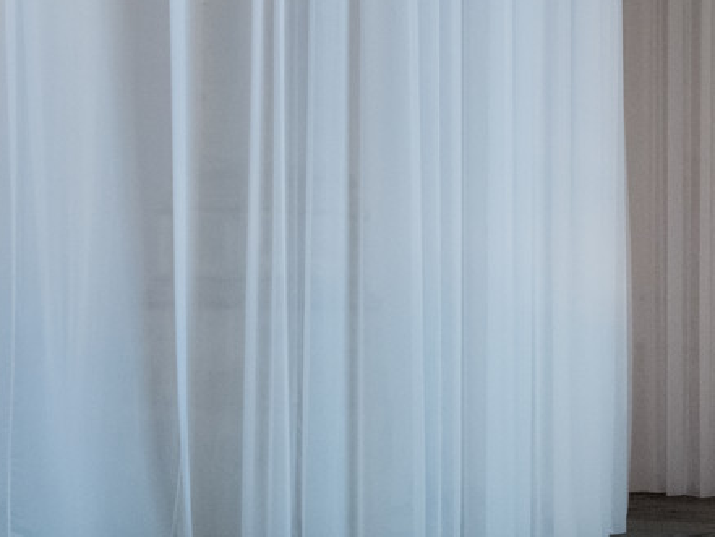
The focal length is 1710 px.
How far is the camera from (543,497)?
23.2 ft

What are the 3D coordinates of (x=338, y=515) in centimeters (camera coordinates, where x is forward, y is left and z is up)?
(647, 6, -90)

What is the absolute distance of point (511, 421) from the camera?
6921mm

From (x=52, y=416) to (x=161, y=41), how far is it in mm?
1431

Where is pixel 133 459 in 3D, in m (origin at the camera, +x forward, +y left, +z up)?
(6.43, 0.79, -0.68)

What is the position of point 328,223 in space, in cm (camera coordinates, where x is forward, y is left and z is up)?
(655, 11, 17)

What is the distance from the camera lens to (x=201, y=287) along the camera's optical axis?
6516 millimetres

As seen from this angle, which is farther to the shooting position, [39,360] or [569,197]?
[569,197]

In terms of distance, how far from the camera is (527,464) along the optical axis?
700 cm

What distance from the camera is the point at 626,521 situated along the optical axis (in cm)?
851

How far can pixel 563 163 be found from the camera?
7.27 m

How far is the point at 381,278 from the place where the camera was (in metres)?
6.59

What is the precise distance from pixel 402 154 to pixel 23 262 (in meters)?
1.44

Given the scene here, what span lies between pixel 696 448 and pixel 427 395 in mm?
4006

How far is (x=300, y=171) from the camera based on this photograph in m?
6.60

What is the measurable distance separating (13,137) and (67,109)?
0.26 metres

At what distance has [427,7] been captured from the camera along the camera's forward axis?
6755mm

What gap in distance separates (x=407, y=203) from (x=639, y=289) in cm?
423

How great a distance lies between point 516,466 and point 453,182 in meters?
1.17
